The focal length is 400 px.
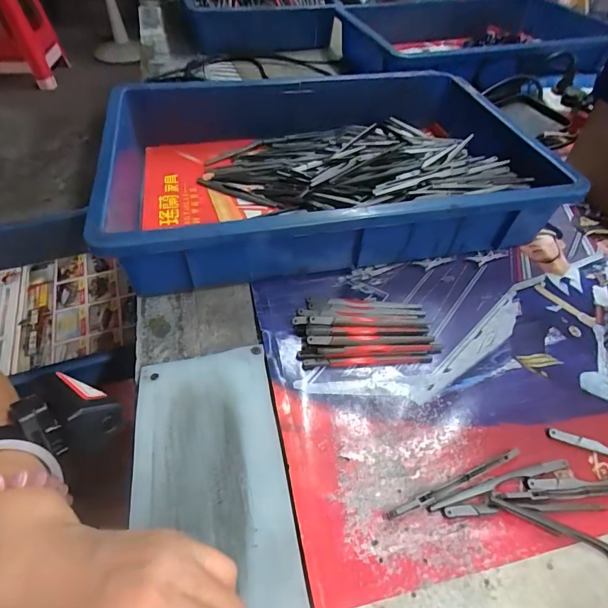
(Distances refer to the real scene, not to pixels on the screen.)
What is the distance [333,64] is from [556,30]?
512 mm

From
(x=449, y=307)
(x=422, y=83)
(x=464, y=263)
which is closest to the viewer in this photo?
(x=449, y=307)

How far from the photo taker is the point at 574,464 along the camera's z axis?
0.272m

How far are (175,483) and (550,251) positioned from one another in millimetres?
408

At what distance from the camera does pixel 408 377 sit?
314 millimetres

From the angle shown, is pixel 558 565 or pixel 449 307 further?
pixel 449 307

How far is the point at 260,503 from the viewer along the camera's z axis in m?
0.242

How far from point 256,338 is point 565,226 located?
0.364m

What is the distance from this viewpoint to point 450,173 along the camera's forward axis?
0.402 m

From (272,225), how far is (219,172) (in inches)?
8.37

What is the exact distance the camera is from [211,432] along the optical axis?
267 mm

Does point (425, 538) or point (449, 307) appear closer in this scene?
point (425, 538)

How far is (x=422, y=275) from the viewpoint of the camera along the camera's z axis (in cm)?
39.2

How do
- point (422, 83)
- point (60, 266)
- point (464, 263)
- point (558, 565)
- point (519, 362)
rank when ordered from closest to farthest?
point (558, 565)
point (519, 362)
point (464, 263)
point (422, 83)
point (60, 266)

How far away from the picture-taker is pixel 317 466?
0.265 m

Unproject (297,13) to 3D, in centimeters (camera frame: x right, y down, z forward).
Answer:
(-1.3, -54.2, 75.0)

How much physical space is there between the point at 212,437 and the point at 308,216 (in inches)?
6.99

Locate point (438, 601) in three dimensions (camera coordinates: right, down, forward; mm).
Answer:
(73, 162, 219)

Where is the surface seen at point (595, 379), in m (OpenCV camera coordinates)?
(0.231, 0.060, 0.318)

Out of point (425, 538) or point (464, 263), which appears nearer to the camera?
point (425, 538)

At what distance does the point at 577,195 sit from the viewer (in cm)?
35.9

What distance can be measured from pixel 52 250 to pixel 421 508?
64.6 cm

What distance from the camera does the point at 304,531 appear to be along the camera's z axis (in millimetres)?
237
